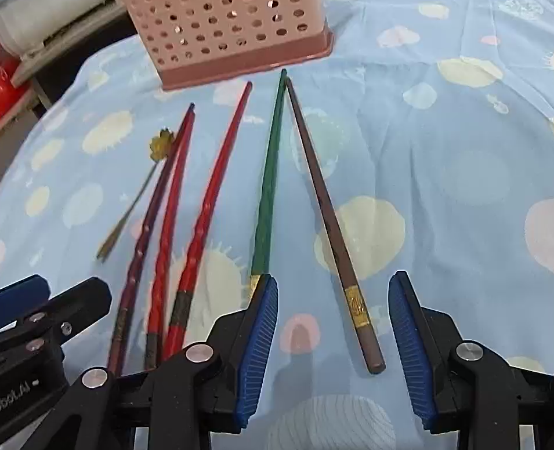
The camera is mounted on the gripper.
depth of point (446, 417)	6.2cm
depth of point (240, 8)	27.2cm
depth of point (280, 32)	29.0cm
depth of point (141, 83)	39.3cm
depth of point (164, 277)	19.9cm
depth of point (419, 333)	8.3cm
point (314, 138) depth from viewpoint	23.4cm
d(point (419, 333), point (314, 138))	17.3cm
